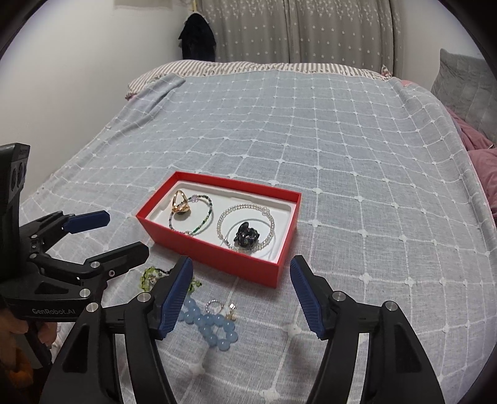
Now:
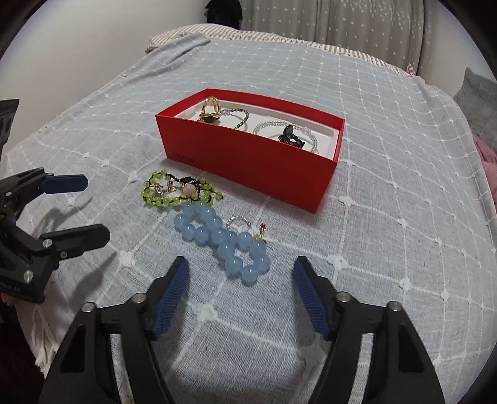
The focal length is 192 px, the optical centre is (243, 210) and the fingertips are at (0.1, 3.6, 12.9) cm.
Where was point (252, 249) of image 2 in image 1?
[224, 327]
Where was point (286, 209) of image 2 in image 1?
[251, 288]
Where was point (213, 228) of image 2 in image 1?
[195, 316]
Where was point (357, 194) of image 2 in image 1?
[318, 260]
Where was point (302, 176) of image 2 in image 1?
[256, 269]
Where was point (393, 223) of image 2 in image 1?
[353, 282]
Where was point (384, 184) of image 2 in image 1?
[351, 237]
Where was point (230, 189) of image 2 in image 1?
[206, 274]
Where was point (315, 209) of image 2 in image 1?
[275, 286]
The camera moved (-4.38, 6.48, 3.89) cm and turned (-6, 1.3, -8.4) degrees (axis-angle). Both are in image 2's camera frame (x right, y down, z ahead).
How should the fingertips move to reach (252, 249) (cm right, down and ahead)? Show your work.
Same point in image 1: (224, 327)
Lens distortion: too large to triangulate
Depth ≈ 13.2 cm
Right of the camera = (x - centre x) × depth / focal length = (252 - 243) × 13.2 / 192 = 0.6 cm
Down from the camera = (y - centre y) × depth / focal length = (249 - 210) × 13.2 / 192 = 2.7 cm
Offset = (right, down, depth) - fingertips = (0.6, 2.7, 13.2) - (0.1, 3.6, 12.9) = (0.5, -0.9, 0.3) cm
Between the fingers? maybe
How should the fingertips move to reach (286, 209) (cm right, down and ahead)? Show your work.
Same point in image 1: (251, 288)
Lens distortion: too large to triangulate
Depth ≈ 16.1 cm
Right of the camera = (x - centre x) × depth / focal length = (286 - 243) × 16.1 / 192 = 3.6 cm
Down from the camera = (y - centre y) × depth / focal length = (209 - 210) × 16.1 / 192 = -0.1 cm
Offset = (right, down, depth) - fingertips = (3.6, -0.1, 16.1) - (0.1, 3.6, 12.9) = (3.5, -3.7, 3.2) cm
Between the fingers? no
